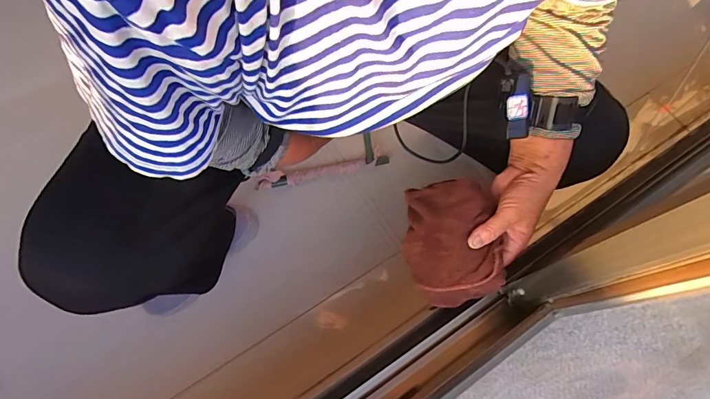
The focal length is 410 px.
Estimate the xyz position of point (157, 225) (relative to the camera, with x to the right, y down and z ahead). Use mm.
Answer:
(-225, 29, 468)

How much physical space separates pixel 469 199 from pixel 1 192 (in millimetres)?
1347

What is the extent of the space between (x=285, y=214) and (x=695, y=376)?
1.01 m

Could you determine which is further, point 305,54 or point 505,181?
point 505,181

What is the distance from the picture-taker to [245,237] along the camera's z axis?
0.90 meters

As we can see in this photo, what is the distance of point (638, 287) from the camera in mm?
316

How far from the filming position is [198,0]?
19.1 centimetres

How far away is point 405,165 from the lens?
947 mm

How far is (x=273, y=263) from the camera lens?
0.90 m

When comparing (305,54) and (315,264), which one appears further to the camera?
(315,264)

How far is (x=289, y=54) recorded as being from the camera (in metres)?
0.26

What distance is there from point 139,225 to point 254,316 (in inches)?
17.71

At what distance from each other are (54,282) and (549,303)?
0.52 metres

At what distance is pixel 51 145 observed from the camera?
132.2 cm

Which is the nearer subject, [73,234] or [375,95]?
[375,95]

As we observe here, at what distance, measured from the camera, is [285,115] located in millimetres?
336

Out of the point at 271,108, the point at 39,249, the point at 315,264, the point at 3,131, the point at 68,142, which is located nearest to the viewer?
the point at 271,108

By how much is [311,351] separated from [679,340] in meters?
0.87

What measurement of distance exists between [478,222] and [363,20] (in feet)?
0.95

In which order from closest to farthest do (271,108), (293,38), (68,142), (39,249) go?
(293,38) → (271,108) → (39,249) → (68,142)

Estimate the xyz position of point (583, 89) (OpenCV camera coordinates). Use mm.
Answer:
(244, -118, 439)

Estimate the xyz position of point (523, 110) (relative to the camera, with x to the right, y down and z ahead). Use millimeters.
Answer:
(182, -96, 442)

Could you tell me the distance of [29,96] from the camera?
1.28 metres
